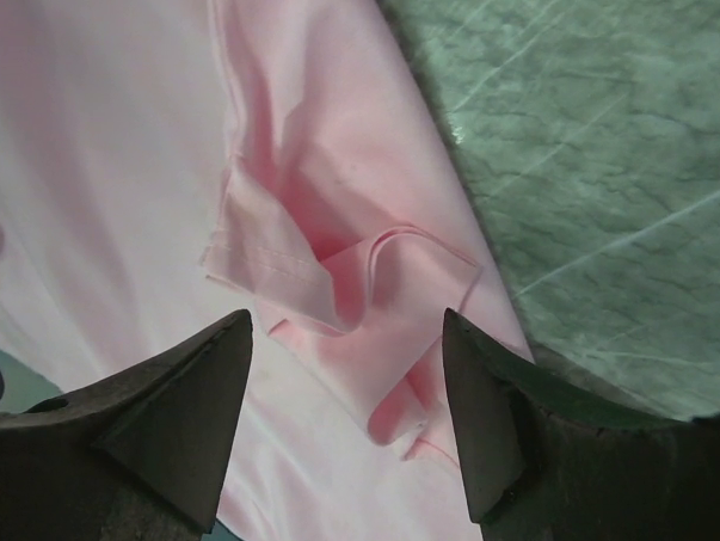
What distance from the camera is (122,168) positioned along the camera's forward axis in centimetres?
27.2

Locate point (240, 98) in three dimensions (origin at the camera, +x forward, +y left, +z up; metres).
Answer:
(0.194, 0.050, 0.072)

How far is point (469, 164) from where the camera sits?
178mm

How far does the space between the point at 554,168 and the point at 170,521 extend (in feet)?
0.50

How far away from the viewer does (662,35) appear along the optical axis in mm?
135

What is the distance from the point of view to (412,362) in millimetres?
194

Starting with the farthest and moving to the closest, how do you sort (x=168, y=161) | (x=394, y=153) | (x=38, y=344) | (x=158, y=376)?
1. (x=38, y=344)
2. (x=168, y=161)
3. (x=394, y=153)
4. (x=158, y=376)

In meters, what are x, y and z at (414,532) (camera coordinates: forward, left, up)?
(0.291, -0.034, -0.162)

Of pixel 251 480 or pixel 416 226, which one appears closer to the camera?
pixel 416 226

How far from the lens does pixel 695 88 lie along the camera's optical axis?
5.38 inches

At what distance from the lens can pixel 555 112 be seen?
0.16 m

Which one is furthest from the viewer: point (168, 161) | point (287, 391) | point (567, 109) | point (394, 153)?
point (287, 391)

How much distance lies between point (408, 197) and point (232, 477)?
277 mm

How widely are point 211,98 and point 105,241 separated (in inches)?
5.84

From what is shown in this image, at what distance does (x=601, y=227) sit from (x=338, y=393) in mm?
119

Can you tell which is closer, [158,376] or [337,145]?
[158,376]

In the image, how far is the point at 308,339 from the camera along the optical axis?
0.680 ft

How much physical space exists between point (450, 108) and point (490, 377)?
4.51 inches

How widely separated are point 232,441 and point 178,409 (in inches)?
1.55

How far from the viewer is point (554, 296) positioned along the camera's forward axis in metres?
0.18

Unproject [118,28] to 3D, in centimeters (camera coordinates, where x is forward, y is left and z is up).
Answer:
(22.8, 11.9, 12.0)

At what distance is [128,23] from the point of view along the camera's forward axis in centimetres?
22.4

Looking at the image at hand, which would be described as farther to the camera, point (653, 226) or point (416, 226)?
point (416, 226)
